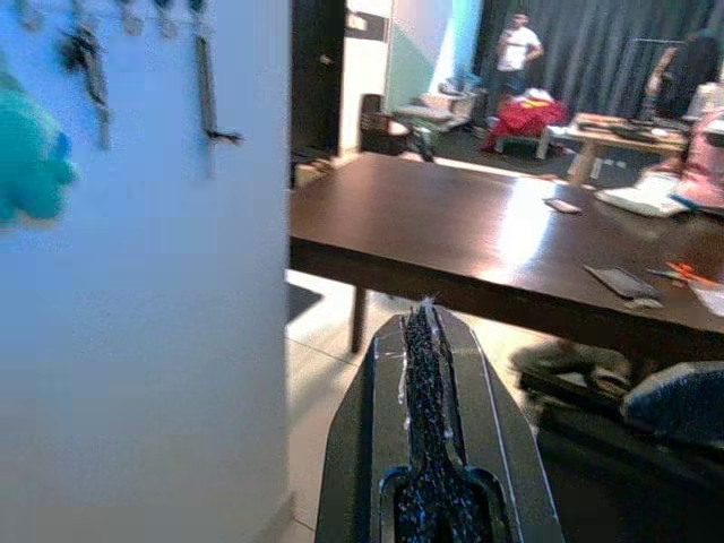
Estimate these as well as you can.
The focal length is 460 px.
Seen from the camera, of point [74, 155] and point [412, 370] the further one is point [74, 155].
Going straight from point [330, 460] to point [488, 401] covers one inch.
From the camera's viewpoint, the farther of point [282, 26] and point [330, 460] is point [282, 26].
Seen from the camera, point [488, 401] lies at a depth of three inches.
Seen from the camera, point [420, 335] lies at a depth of four inches.
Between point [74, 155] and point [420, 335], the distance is fourteen inches.
